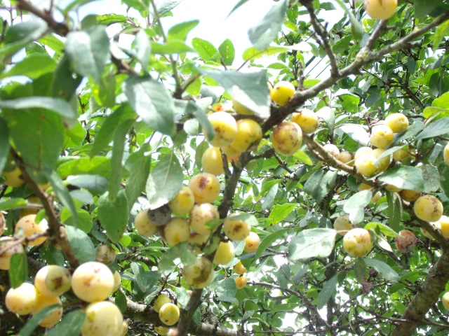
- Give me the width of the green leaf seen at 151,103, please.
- 0.8 inches
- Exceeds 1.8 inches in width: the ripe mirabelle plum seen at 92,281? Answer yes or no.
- No
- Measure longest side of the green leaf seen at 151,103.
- 1.5 inches
